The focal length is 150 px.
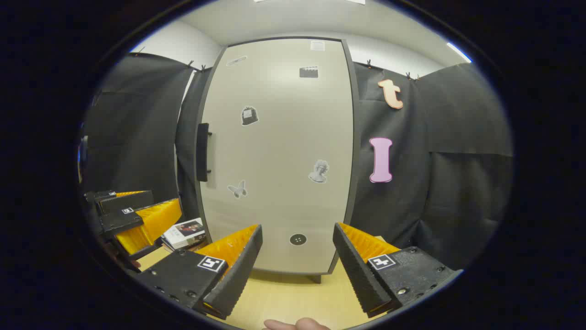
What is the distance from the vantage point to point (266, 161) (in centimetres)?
28.9

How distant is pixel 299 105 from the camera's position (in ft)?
0.891

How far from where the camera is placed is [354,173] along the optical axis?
0.274 meters

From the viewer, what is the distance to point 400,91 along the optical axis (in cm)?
77.9

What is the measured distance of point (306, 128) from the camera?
10.82 inches

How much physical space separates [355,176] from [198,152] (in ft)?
1.149

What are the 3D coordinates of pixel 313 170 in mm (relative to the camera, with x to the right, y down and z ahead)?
(39, 5, 282)

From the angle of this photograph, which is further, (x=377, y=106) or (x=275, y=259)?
(x=377, y=106)

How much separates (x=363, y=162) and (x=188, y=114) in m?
1.282

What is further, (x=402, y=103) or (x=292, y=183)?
(x=402, y=103)

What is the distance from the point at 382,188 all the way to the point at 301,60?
0.970 metres

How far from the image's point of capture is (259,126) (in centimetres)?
28.3

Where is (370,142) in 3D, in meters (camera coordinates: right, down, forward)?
(0.518, -0.198, 0.891)

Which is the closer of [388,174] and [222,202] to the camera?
[222,202]

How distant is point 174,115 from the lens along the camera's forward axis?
72.6 cm

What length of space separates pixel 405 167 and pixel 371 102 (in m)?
0.599

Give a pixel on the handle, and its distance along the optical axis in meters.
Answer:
[203, 152], 0.293 meters

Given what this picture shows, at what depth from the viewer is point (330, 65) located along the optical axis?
0.255m
